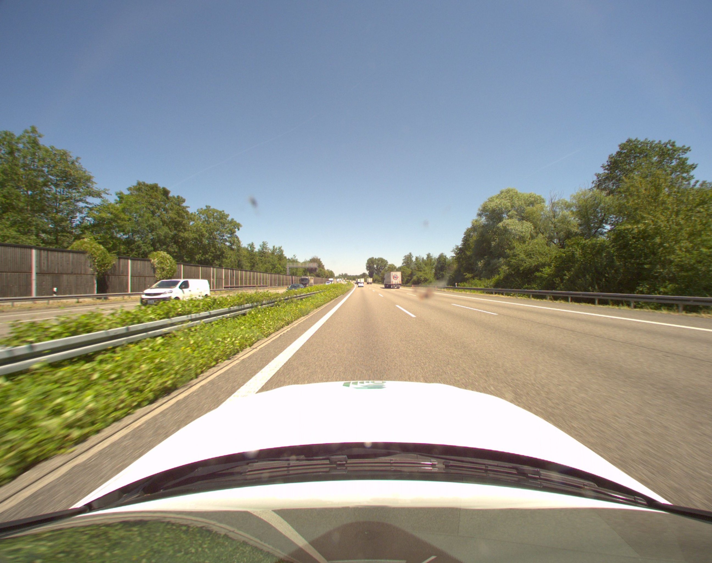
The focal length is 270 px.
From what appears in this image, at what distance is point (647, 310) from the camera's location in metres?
12.1

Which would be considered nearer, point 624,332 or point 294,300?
point 624,332

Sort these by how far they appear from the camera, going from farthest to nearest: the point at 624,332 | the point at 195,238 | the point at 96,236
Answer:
the point at 195,238, the point at 96,236, the point at 624,332

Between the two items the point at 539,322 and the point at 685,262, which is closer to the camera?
the point at 539,322

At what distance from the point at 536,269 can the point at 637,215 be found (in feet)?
33.8

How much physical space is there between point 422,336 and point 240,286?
51.9 metres

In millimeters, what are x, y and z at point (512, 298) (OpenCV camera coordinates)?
(12425, 1491, 21804)

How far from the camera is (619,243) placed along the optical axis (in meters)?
17.4

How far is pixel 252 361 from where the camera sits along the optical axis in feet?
17.7

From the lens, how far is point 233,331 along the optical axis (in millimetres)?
6659

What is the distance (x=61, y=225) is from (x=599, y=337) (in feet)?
117

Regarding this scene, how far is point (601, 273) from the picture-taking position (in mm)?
18093

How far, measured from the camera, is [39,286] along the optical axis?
19.9 m

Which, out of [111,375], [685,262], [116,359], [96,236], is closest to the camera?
[111,375]

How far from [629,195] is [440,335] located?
18769 mm

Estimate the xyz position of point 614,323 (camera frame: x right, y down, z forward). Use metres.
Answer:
(8.35, 1.42, 8.77)

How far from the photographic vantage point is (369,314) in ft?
41.2

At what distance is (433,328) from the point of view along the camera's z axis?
847 centimetres

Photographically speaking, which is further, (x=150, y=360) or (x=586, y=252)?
(x=586, y=252)

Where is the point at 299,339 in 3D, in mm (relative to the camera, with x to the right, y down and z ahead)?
(-1684, 1604, 7292)

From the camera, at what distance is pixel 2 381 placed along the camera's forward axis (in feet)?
10.7

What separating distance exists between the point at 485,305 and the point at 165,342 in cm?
1605

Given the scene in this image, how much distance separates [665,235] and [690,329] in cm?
1163
